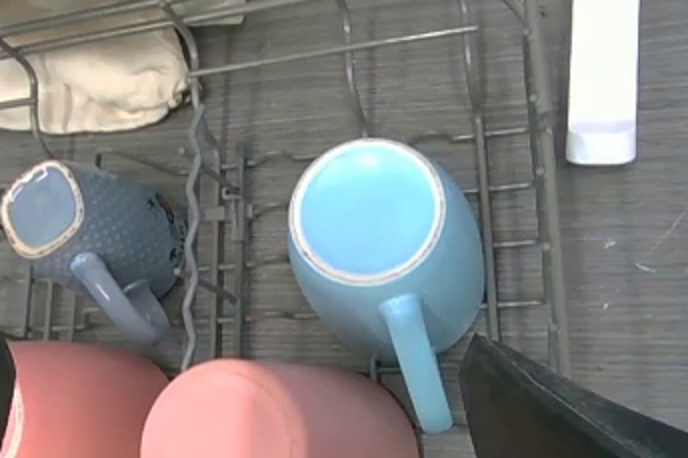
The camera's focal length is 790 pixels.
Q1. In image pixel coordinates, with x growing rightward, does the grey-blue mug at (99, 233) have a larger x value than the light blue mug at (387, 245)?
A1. No.

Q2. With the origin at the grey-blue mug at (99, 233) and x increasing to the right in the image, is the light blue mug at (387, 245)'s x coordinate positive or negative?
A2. Positive.

